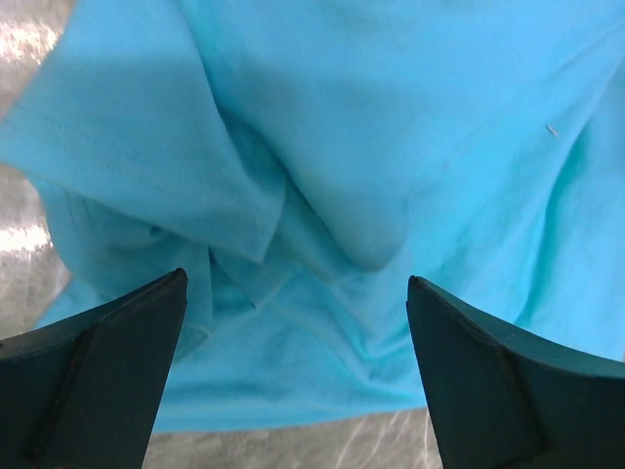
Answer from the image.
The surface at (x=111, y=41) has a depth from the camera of 0.13 m.
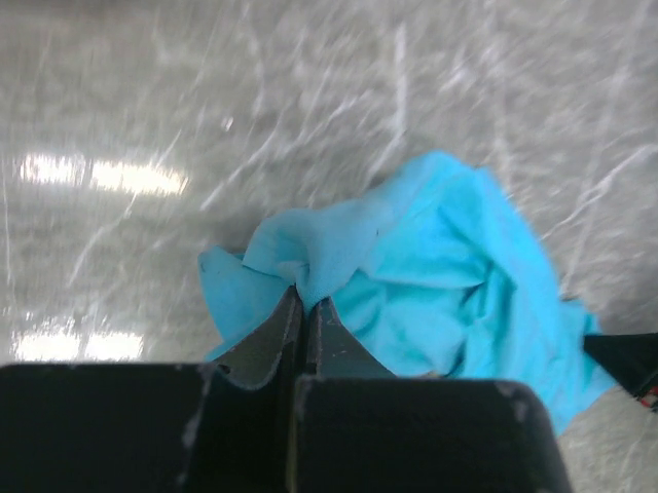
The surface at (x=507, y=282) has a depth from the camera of 0.37 m.
